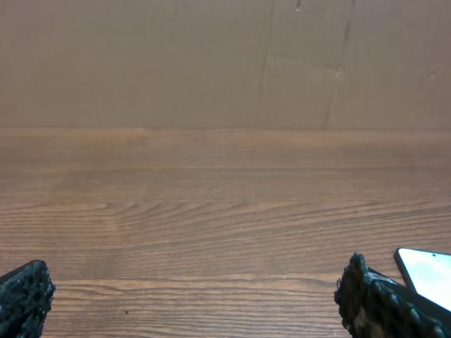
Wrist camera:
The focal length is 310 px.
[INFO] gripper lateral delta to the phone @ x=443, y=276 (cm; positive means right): +24
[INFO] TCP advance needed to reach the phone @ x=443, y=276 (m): 0.15
